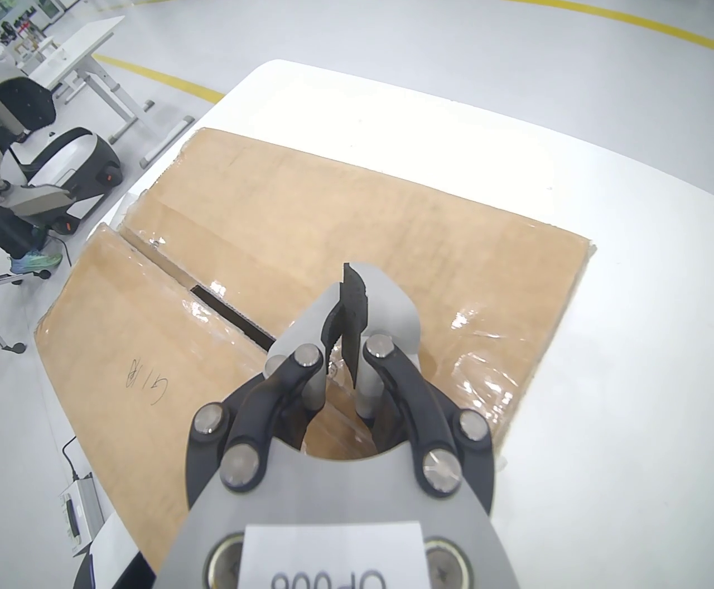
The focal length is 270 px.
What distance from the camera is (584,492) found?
19.2cm

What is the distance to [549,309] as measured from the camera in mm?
107

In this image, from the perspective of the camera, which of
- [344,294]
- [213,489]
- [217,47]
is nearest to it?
[213,489]

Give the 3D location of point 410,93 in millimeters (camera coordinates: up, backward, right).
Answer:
(307, -417, 102)

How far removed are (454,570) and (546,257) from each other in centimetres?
11.8

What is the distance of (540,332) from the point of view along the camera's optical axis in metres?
0.105

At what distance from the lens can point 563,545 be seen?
18.3 cm

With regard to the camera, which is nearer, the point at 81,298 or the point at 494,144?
the point at 81,298

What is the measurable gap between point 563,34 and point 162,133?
8.109 feet

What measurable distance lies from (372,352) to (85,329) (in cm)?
21.8

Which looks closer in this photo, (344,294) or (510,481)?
(344,294)

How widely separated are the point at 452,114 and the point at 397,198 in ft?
1.055

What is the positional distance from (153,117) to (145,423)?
8.702 feet

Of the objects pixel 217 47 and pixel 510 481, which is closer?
pixel 510 481

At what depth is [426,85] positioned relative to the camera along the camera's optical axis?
1299mm

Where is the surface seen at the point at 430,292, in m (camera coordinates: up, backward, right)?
(-0.004, -0.127, 0.040)

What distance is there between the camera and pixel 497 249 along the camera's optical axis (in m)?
0.124

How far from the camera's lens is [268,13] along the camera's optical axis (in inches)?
84.50

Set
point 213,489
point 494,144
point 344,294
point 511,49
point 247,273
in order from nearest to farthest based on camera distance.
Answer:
point 213,489
point 344,294
point 247,273
point 494,144
point 511,49

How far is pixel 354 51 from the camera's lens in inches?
61.96

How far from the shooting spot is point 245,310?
0.511ft

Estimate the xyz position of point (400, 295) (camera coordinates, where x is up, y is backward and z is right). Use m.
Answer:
(-0.004, -0.099, 0.020)

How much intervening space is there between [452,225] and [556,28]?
1.981m
